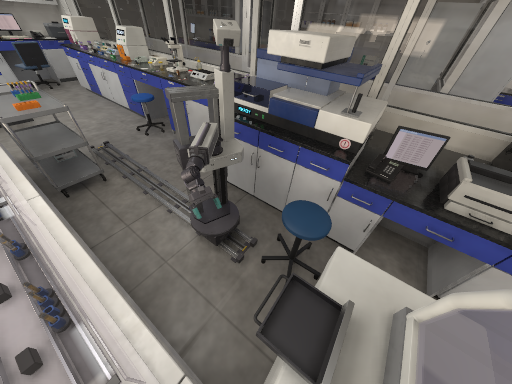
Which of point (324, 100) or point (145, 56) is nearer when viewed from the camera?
point (324, 100)

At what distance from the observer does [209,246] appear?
1.76 metres

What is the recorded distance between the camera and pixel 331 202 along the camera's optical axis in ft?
5.24

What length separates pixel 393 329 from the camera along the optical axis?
658 mm

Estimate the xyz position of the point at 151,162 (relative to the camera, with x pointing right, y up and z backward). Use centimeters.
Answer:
(-145.0, 40.9, -267.2)

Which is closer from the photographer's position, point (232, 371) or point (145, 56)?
point (232, 371)

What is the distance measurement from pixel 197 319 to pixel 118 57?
173.36 inches

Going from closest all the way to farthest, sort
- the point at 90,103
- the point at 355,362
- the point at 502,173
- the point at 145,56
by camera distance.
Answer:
the point at 355,362 < the point at 502,173 < the point at 145,56 < the point at 90,103

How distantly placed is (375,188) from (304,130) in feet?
2.19

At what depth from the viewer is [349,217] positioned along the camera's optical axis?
5.149ft

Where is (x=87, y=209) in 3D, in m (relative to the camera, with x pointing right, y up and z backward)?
(-1.737, -0.180, -1.984)

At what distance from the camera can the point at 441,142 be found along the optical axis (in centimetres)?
138.3

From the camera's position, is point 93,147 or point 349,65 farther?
point 93,147

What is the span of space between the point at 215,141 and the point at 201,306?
1170 millimetres

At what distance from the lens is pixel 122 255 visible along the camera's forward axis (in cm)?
164.3

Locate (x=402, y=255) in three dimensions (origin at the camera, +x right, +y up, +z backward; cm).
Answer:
(139.7, -60.5, -183.6)

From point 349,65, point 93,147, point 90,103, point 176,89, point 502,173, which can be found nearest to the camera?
point 176,89

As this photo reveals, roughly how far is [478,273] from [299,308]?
137.2 centimetres

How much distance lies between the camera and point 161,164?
265.3 cm

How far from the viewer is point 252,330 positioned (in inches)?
51.64

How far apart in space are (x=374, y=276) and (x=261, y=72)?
188.8cm

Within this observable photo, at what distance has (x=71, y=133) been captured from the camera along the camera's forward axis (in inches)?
83.56

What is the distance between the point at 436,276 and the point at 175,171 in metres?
2.89
